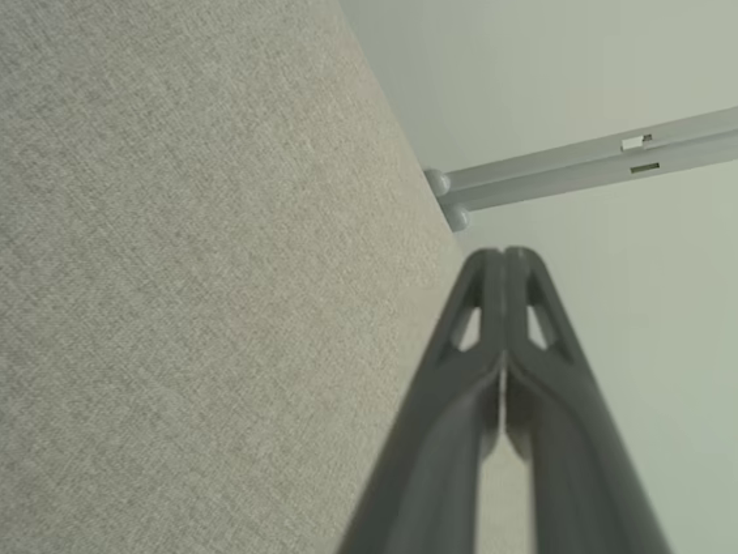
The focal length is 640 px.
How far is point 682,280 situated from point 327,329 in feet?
2.050

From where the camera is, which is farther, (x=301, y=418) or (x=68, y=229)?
(x=301, y=418)

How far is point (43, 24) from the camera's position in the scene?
20.9cm

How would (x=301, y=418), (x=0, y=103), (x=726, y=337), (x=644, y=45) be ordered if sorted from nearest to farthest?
1. (x=0, y=103)
2. (x=301, y=418)
3. (x=644, y=45)
4. (x=726, y=337)

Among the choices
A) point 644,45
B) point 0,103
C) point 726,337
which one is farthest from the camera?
point 726,337

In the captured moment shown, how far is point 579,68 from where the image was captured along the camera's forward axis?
62.3 centimetres

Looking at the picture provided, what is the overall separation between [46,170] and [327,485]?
0.556 ft

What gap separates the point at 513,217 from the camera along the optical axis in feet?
2.628

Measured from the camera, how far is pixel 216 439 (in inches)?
9.62

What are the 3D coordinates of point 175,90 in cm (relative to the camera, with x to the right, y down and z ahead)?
(-7.1, -7.0, 25.1)

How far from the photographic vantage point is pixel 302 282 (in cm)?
29.9

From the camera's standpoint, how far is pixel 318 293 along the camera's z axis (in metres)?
0.309

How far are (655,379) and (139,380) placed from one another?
84.9 centimetres

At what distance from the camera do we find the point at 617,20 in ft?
1.885

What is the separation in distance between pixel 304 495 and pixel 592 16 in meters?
0.517

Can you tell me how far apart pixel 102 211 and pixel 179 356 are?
0.055 metres

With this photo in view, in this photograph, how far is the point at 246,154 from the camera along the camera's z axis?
11.04 inches

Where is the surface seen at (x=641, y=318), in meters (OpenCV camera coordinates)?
(0.373, 0.059, 0.833)

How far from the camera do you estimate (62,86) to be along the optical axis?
0.212 meters

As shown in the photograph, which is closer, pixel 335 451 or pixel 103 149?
pixel 103 149

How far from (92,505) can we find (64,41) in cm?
14.1

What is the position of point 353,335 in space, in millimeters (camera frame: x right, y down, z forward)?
(-6, 29, 328)

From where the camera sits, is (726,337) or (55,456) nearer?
(55,456)
